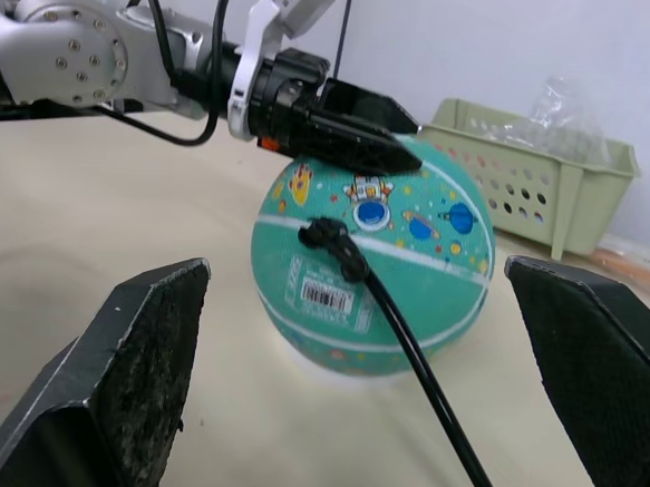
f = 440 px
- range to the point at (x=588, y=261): 51 centimetres
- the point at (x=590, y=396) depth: 7 centimetres
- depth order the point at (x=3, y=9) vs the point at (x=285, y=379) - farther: the point at (x=285, y=379)
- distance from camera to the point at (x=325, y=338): 27 centimetres
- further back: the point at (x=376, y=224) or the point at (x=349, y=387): the point at (x=349, y=387)
